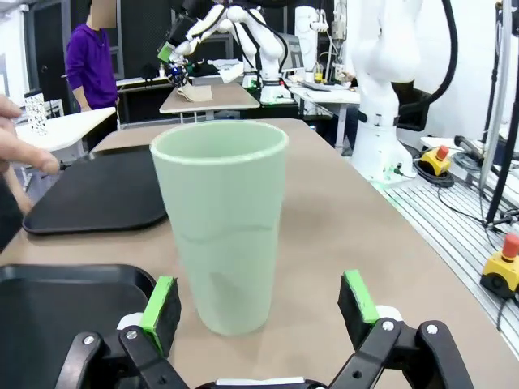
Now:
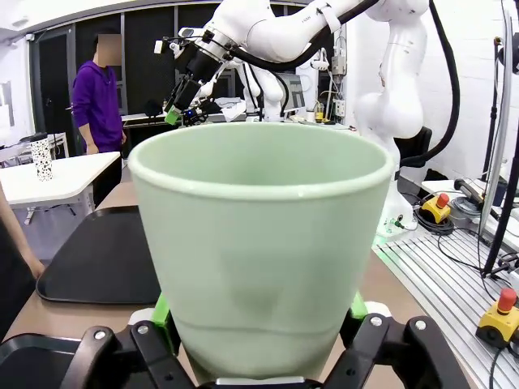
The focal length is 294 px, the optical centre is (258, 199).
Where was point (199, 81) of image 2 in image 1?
[195, 18]
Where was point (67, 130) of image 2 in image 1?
[63, 98]
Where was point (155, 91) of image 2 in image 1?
[152, 55]
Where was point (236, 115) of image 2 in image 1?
[234, 77]
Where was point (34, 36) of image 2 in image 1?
[28, 6]
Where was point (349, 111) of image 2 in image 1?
[349, 74]
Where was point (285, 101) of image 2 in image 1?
[283, 59]
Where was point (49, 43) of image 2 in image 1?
[44, 12]
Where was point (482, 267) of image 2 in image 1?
[483, 220]
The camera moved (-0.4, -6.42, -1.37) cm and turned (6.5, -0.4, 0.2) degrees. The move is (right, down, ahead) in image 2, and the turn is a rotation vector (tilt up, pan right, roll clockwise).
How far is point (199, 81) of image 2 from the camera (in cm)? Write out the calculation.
In image 1: (195, 18)
Lens distortion: too large to triangulate
Estimated depth ≈ 56.0 cm
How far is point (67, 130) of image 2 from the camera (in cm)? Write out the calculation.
In image 1: (63, 98)
Lens distortion: too large to triangulate
Estimated depth ≈ 406.5 cm
